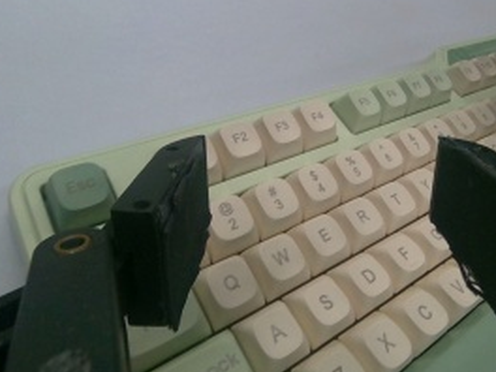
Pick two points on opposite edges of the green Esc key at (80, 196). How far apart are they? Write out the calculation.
True size ≈ 1.9 cm
Opposite edges: (48, 207), (110, 186)
Size in the image = sqrt((110 - 48)^2 + (207 - 186)^2) = 65 px
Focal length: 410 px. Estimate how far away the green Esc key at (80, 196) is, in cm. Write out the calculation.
Distance from the camera = focal length * true size / size in the image = 410 * 1.9 / 65 = 12.0 cm
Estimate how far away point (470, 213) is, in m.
0.086
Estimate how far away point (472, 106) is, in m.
0.212
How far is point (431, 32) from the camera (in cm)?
34.2
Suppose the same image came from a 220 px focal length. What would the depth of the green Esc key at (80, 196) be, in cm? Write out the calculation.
Distance from the camera = focal length * true size / size in the image = 220 * 1.9 / 65 = 6.4 cm
